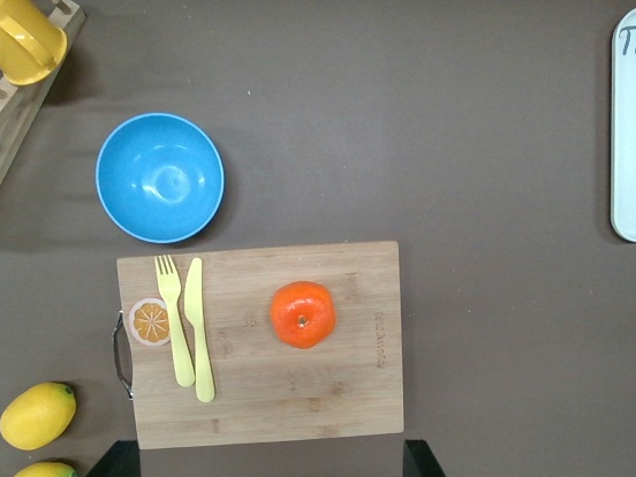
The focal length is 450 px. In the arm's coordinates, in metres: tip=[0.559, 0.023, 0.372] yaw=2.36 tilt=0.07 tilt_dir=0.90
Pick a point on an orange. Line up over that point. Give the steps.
Orange: pixel (301, 313)
Spot straight below the gripper: (289, 291)
Gap right in the image ≈ 0.013 m
Gap up in the image ≈ -0.021 m
Image right, in the arm's axes = (cos(yaw), sin(yaw)) = (cos(2.36), sin(2.36)) = (-0.710, 0.704)
Image up, in the arm's axes = (-sin(yaw), cos(yaw)) = (-0.704, -0.710)
Move = gap right × image right + gap up × image up = 0.013 × (-0.710, 0.704) + (-0.021) × (-0.704, -0.710) = (0.006, 0.024) m
New position = tip + move = (0.559, 0.023) + (0.006, 0.024) = (0.565, 0.047) m
Length of the move = √(0.006² + 0.024²) = 0.025 m
Lined up to begin with (within 0.02 m)? 0.025 ≥ 0.02, so no
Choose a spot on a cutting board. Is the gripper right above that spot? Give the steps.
Cutting board: pixel (280, 392)
Spot straight below the gripper: (289, 291)
Gap right in the image ≈ -0.014 m
Gap up in the image ≈ -0.131 m
Image right, in the arm's axes = (cos(yaw), sin(yaw)) = (cos(2.36), sin(2.36)) = (-0.710, 0.704)
Image up, in the arm's axes = (-sin(yaw), cos(yaw)) = (-0.704, -0.710)
Move = gap right × image right + gap up × image up = -0.014 × (-0.710, 0.704) + (-0.131) × (-0.704, -0.710) = (0.102, 0.083) m
New position = tip + move = (0.559, 0.023) + (0.102, 0.083) = (0.661, 0.106) m
Length of the move = √(0.102² + 0.083²) = 0.132 m
Lined up (within 0.02 m)? 0.132 ≥ 0.02, so no
